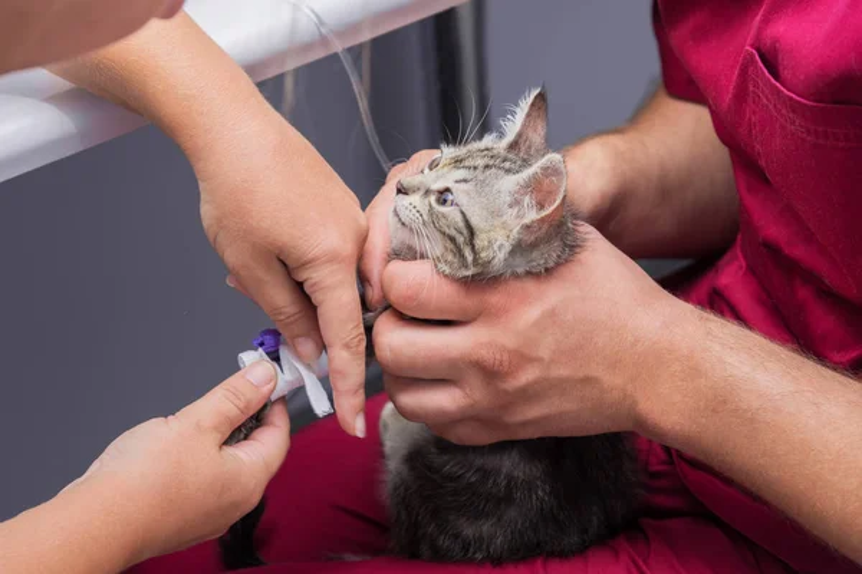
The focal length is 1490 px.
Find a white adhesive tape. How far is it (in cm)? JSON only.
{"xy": [295, 376], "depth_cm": 66.1}
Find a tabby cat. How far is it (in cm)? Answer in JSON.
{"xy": [502, 478], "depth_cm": 70.8}
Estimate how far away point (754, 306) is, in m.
0.71
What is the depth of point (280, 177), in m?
0.62
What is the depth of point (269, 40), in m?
0.66
